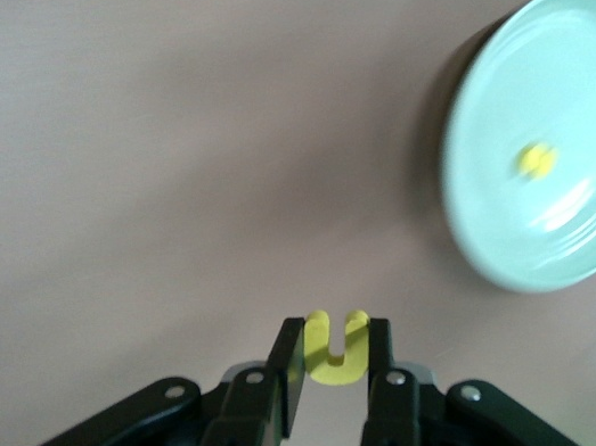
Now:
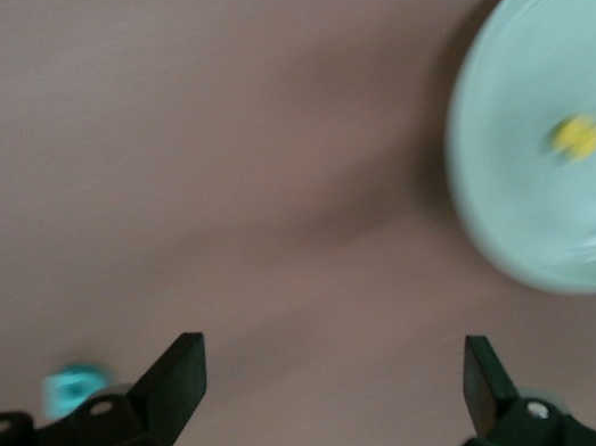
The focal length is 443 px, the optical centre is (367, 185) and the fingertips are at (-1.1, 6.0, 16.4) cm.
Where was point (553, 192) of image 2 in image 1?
[520, 209]
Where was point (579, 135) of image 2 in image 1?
[538, 159]
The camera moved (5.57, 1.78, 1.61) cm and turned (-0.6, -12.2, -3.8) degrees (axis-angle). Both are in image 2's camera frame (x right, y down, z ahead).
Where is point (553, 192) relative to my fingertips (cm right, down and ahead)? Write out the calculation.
In image 1: (520, 209)
Lens distortion: small
Without the rotation = (520, 209) rotated by (0.6, 12.2, 3.8) degrees = (634, 221)
Shift in x = 634 − 553 = 81 px
Pixels from centre = 634 − 367 = 267 px
Depth = (focal length × move right − pixels from centre × move ahead) / shift = (443 × 5.57 − 267 × 1.61) / 81 = (2467.51 − 429.87) / 81 = 2037.64 / 81 = 25.2 cm
Right of the camera = (x − centre x) × depth / focal length = (553 − 367) × 25.2 / 443 = 10.6 cm
Down from the camera = (y − centre y) × depth / focal length = (192 − 185) × 25.2 / 443 = 0.4 cm
From the fingertips = (right, down, depth) − fingertips = (10.6, 0.4, 25.2) − (-1.1, 6.0, 16.4) = (11.7, -5.6, 8.8) cm
Is that point where the fingertips would close? no
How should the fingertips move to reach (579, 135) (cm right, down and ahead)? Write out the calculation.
In image 1: (538, 159)
Lens distortion: small
Without the rotation = (538, 159) rotated by (0.6, 12.2, 3.8) degrees = (660, 167)
Shift in x = 660 − 579 = 81 px
Pixels from centre = 660 − 367 = 293 px
Depth = (focal length × move right − pixels from centre × move ahead) / shift = (443 × 5.57 − 293 × 1.61) / 81 = (2467.51 − 471.73) / 81 = 1995.78 / 81 = 24.6 cm
Right of the camera = (x − centre x) × depth / focal length = (579 − 367) × 24.6 / 443 = 11.8 cm
Down from the camera = (y − centre y) × depth / focal length = (135 − 185) × 24.6 / 443 = -2.8 cm
From the fingertips = (right, down, depth) − fingertips = (11.8, -2.8, 24.6) − (-1.1, 6.0, 16.4) = (12.9, -8.8, 8.2) cm
Is that point where the fingertips would close? no
